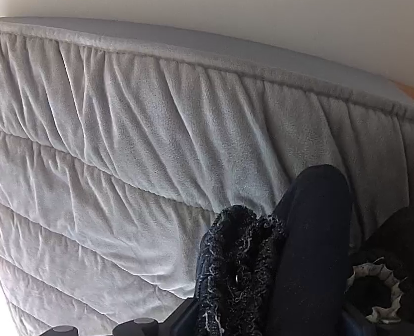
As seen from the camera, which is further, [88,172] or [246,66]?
[88,172]

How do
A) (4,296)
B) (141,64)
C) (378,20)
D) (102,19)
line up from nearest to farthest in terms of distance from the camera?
(141,64)
(378,20)
(102,19)
(4,296)

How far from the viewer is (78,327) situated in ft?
1.92

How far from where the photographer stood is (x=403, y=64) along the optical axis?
383mm

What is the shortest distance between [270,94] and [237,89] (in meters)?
0.03

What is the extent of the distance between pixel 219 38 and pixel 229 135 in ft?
0.48

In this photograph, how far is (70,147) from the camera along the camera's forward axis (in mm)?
389

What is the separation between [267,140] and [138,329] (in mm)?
216

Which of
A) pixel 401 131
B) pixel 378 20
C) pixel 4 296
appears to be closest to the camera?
pixel 401 131

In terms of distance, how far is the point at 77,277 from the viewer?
0.50 m

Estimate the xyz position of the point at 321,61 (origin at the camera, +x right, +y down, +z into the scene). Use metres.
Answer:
(0.120, -0.118, 0.378)

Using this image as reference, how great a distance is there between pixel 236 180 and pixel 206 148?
0.04 meters

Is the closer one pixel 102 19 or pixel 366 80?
pixel 366 80

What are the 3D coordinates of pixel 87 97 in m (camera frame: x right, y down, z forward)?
(-0.118, -0.070, 0.349)

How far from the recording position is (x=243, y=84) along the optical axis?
282 millimetres

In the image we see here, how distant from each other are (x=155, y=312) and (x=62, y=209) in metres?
0.18

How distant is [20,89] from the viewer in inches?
15.09

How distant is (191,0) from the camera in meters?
0.41

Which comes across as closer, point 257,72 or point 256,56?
point 257,72

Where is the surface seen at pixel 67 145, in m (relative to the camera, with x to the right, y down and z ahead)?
(-0.154, -0.028, 0.390)

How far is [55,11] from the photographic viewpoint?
17.47 inches

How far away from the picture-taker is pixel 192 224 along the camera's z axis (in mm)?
352

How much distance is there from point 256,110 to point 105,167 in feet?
0.57
